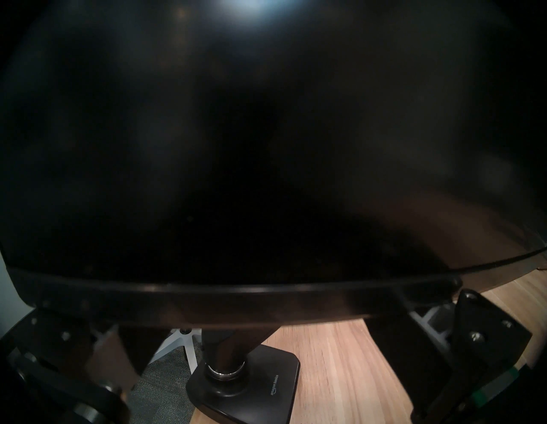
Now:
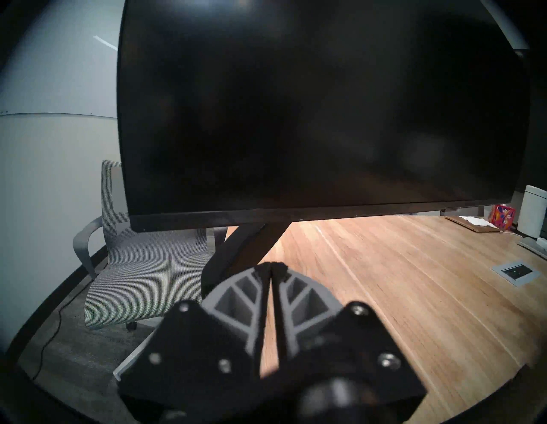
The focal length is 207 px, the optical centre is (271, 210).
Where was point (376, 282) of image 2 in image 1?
hidden
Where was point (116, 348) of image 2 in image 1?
hidden
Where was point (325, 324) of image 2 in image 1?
on the gripper
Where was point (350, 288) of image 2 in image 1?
hidden
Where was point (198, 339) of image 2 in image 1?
on the gripper
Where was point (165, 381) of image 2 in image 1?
on the gripper
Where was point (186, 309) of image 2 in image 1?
on the gripper
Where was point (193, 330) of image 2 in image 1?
on the gripper
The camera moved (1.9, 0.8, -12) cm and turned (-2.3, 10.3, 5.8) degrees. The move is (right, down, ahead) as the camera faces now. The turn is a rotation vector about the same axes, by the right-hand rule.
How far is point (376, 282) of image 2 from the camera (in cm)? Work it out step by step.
In image 1: hidden, so can't triangulate
Depth by eye: about 44.6 cm
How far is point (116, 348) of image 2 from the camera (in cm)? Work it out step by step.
In image 1: hidden, so can't triangulate
Depth by eye: about 91.2 cm
